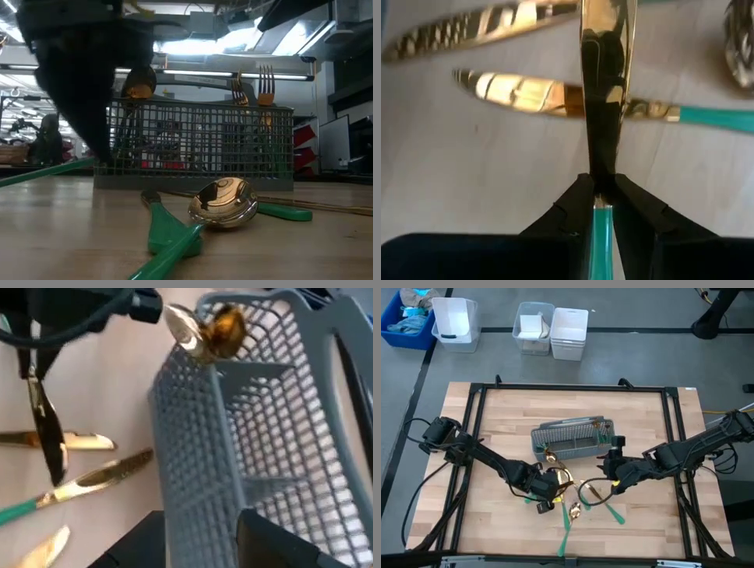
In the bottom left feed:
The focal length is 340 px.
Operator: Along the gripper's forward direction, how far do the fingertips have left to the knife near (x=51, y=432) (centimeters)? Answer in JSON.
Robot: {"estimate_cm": 18.5}
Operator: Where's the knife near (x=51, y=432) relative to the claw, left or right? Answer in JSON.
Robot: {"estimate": "left"}
